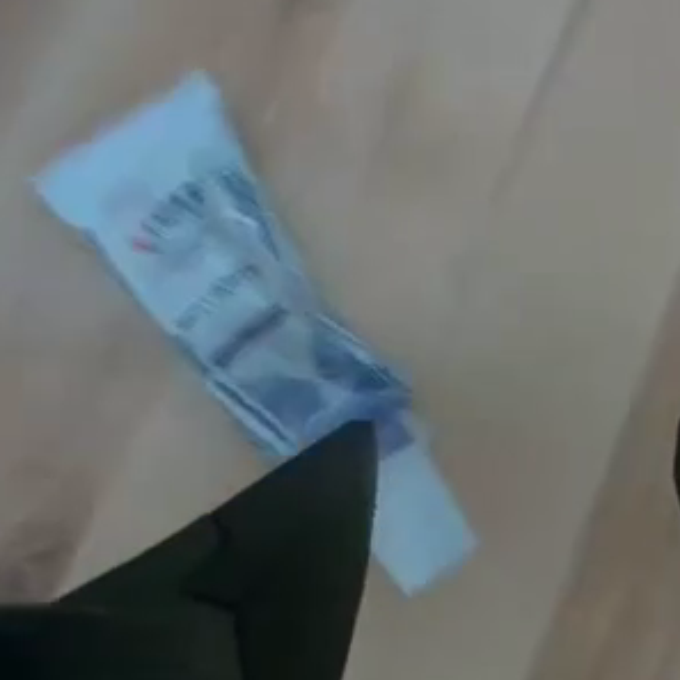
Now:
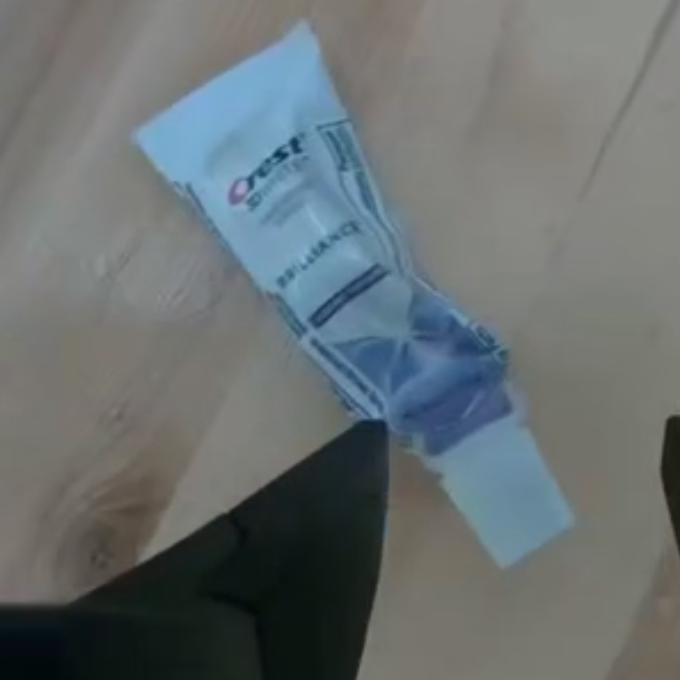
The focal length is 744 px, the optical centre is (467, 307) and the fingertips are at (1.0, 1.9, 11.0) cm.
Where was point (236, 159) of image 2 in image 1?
[136, 204]
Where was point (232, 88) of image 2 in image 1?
[128, 137]
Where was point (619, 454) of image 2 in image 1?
[522, 479]
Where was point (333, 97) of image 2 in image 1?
[231, 141]
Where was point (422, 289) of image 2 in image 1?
[325, 327]
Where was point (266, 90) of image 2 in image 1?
[161, 138]
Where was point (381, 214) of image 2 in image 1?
[281, 255]
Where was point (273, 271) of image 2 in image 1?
[177, 314]
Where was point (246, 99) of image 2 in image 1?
[141, 147]
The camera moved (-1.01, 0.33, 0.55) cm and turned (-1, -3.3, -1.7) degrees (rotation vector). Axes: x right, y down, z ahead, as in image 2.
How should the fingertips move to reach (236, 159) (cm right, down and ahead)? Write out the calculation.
Match in image 1: (136, 204)
Lens distortion: small
Without the rotation = (136, 204) rotated by (1, 3.3, 1.7) degrees = (189, 184)
Parallax in x = 189 - 236 = -47 px
Pixels from centre = 189 - 467 = -278 px
Depth = (focal length * move right - pixels from centre * move ahead) / parallax = (744 * (-1.01) - (-278) * 0.55) / (-47) = (-751.44 - (-152.9)) / (-47) = -598.54 / (-47) = 12.7 cm
Right of the camera = (x - centre x) * depth / focal length = (236 - 467) * 12.7 / 744 = -3.9 cm
Down from the camera = (y - centre y) * depth / focal length = (159 - 307) * 12.7 / 744 = -2.5 cm
Offset = (right, down, depth) - fingertips = (-3.9, -2.5, 12.7) - (1.0, 1.9, 11.0) = (-4.9, -4.4, 1.7) cm
Would closing now pinch that exact spot? no
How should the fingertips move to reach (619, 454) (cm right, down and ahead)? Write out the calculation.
Match in image 1: (522, 479)
Lens distortion: small
Without the rotation = (522, 479) rotated by (1, 3.3, 1.7) degrees = (560, 469)
Parallax in x = 560 - 619 = -59 px
Pixels from centre = 560 - 467 = 93 px
Depth = (focal length * move right - pixels from centre * move ahead) / parallax = (744 * (-1.01) - 93 * 0.55) / (-59) = (-751.44 - 51.15) / (-59) = -802.59 / (-59) = 13.6 cm
Right of the camera = (x - centre x) * depth / focal length = (619 - 467) * 13.6 / 744 = 2.8 cm
Down from the camera = (y - centre y) * depth / focal length = (454 - 307) * 13.6 / 744 = 2.7 cm
Offset = (right, down, depth) - fingertips = (2.8, 2.7, 13.6) - (1.0, 1.9, 11.0) = (1.8, 0.8, 2.6) cm
Would closing now pinch that exact spot? no
